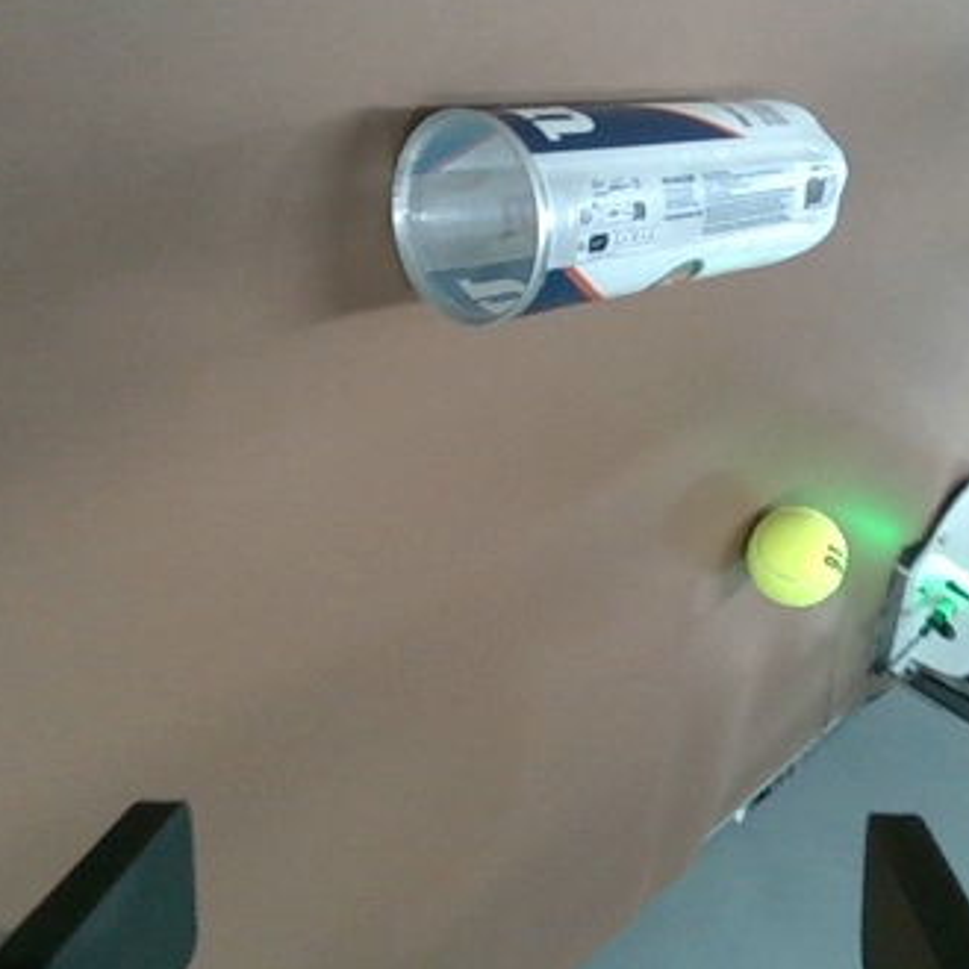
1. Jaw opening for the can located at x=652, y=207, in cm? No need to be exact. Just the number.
7
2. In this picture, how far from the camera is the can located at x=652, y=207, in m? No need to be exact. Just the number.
0.42
